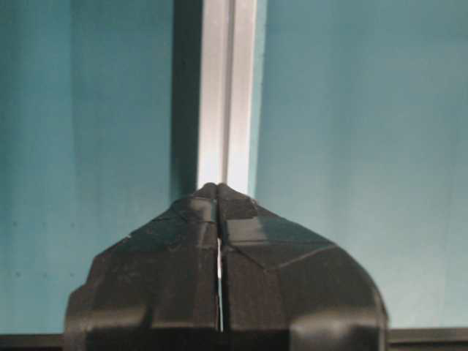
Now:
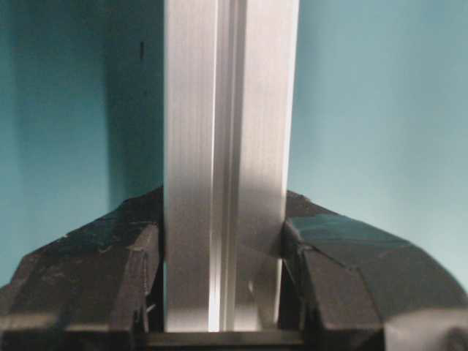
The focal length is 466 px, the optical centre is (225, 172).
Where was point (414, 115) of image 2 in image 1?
[335, 107]
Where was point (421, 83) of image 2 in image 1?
[338, 89]
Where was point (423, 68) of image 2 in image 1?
[338, 80]
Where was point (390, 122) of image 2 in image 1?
[321, 111]
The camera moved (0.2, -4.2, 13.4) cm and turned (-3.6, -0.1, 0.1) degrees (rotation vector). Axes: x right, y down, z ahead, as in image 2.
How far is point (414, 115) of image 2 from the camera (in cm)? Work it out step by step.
Same point in image 1: (335, 107)
Lens distortion: small
Without the rotation = (335, 107) rotated by (3.6, 0.1, -0.1) degrees = (337, 77)
Disparity in x = 337 - 414 = -77 px
Pixels from centre = 337 - 225 = 112 px
Depth = (focal length × move right - pixels from centre × move ahead) / disparity = (466 × 0.2 - 112 × 13.4) / (-77) = (93.2 - 1500.8) / (-77) = -1407.6 / (-77) = 18.3 cm
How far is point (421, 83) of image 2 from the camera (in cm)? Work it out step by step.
Same point in image 1: (338, 89)
Lens distortion: small
Without the rotation = (338, 89) rotated by (3.6, 0.1, -0.1) degrees = (340, 58)
Disparity in x = 340 - 421 = -81 px
Pixels from centre = 340 - 225 = 115 px
Depth = (focal length × move right - pixels from centre × move ahead) / disparity = (466 × 0.2 - 115 × 13.4) / (-81) = (93.2 - 1541) / (-81) = -1447.8 / (-81) = 17.9 cm
